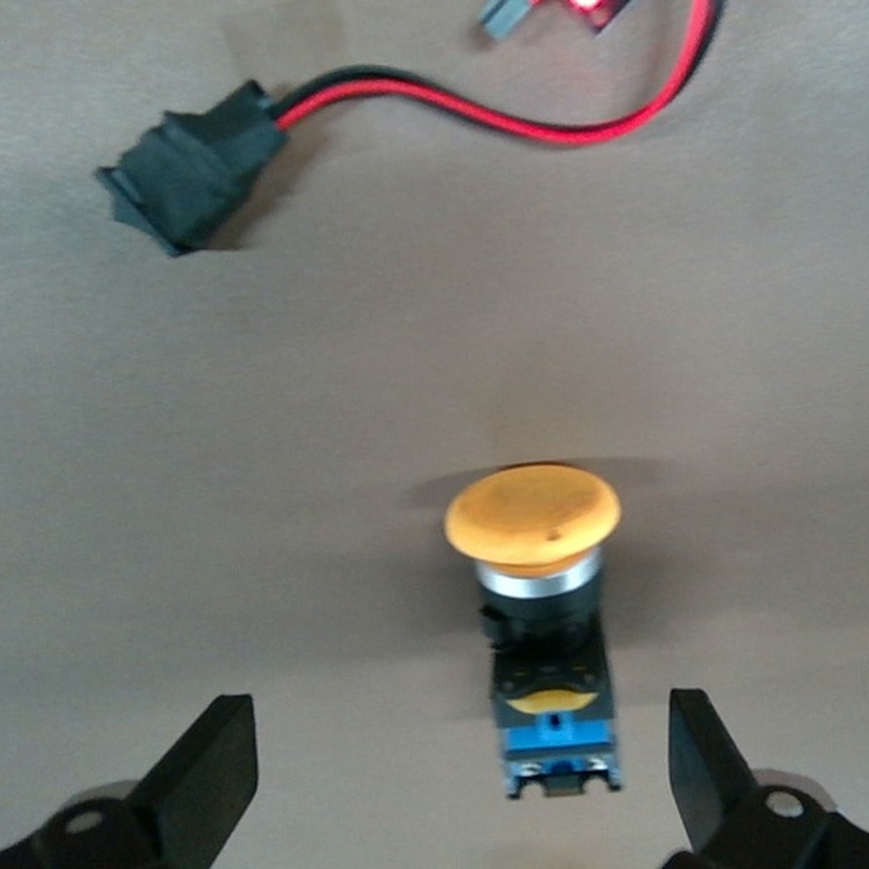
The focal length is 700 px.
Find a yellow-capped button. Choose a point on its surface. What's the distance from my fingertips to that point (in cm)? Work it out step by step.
Where the fingertips would meet: at (466, 707), depth ≈ 16.4 cm
Yellow-capped button: at (527, 520), depth ≈ 15.6 cm
Ahead = object depth - fingertip depth = 15.6 - 16.4 = -0.8 cm
Right of the fingertips ≈ 1.4 cm
Down from the fingertips ≈ -4.5 cm
Total distance = √(ahead² + right² + down²) = √((-0.8)² + 1.4² + (-4.5)²) = 4.8 cm
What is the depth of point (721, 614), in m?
0.193
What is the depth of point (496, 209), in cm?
15.2
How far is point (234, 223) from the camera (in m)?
0.153
